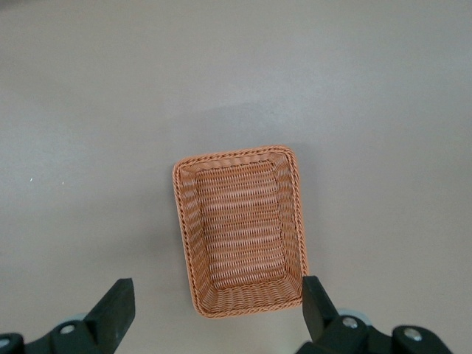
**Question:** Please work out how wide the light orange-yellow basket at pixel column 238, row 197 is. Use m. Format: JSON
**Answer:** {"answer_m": 0.243}

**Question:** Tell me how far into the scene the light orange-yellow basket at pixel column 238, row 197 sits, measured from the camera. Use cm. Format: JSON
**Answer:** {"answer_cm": 61.7}

